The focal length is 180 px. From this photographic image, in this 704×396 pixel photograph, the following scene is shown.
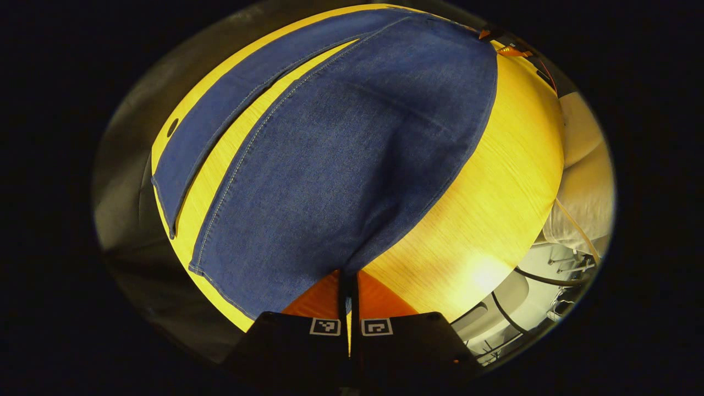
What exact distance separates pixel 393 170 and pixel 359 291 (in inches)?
3.84

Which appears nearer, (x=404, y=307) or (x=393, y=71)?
(x=404, y=307)

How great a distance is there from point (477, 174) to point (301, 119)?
0.527 feet

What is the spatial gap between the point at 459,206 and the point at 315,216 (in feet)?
0.37

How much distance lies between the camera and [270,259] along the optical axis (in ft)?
0.45

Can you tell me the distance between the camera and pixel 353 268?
0.418 ft

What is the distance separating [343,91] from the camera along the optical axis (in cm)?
13.2

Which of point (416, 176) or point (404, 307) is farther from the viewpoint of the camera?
point (416, 176)

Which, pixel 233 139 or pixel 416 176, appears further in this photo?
pixel 233 139

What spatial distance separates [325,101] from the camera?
0.442ft

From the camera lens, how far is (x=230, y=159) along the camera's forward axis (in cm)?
16.1

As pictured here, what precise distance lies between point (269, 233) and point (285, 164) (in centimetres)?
6.8

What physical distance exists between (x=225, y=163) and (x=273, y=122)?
81 millimetres

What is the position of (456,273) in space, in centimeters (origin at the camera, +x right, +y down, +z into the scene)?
(8.7, 6.7, 11.5)

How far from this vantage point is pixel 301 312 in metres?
0.07

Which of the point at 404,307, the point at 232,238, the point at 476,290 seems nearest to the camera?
the point at 404,307

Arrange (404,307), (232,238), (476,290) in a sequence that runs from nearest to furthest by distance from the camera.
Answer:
(404,307), (476,290), (232,238)

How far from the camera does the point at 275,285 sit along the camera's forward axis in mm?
137

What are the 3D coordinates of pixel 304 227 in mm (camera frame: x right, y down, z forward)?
(-37, 23, 133)

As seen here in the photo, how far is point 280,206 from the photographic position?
13.6 centimetres

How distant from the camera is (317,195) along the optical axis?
0.431 feet

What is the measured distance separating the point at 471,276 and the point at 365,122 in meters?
0.17

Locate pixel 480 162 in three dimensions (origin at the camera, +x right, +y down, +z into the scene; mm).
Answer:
(107, -37, 114)
